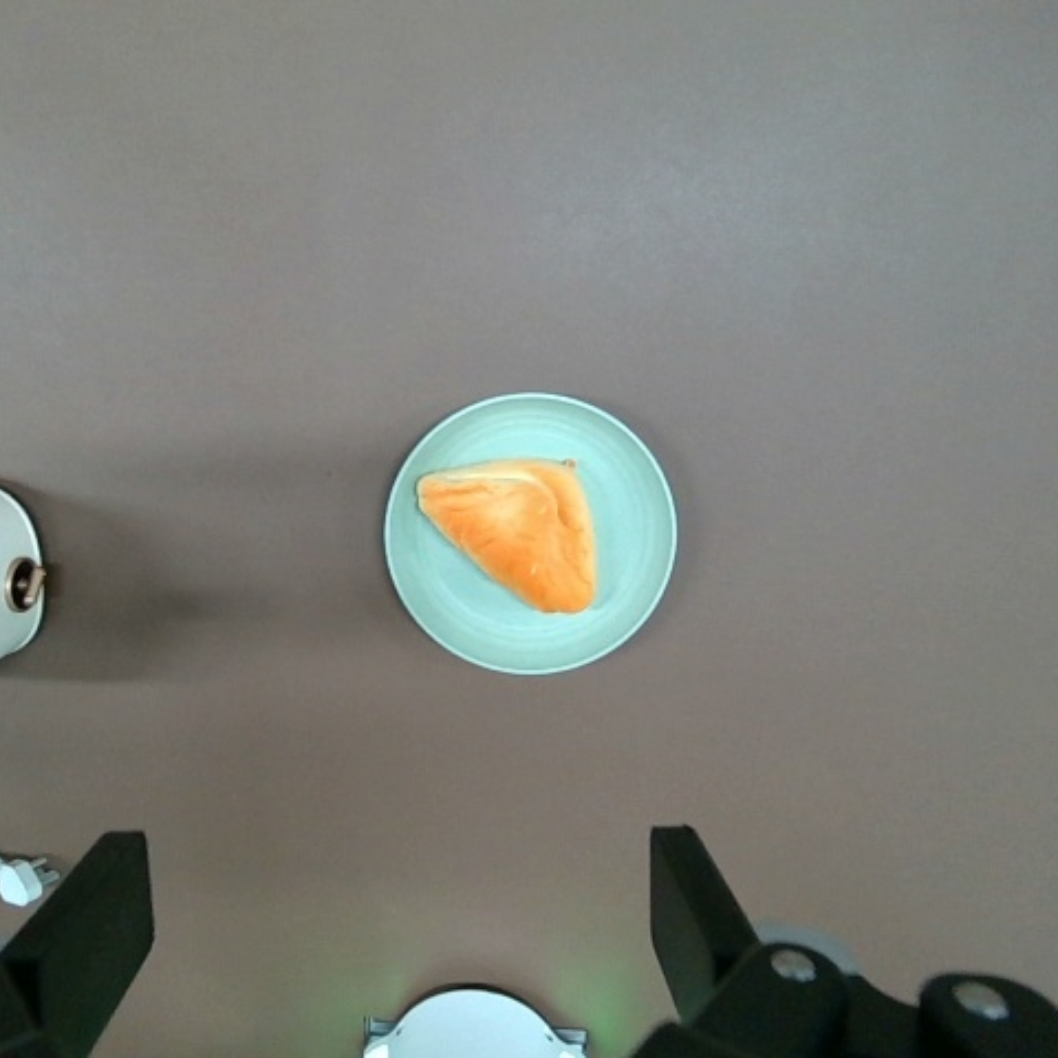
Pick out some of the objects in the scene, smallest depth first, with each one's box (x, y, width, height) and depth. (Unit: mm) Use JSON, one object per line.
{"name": "orange bread slice", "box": [417, 458, 180, 155], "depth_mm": 562}
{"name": "light green plate", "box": [384, 392, 293, 282], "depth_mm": 616}

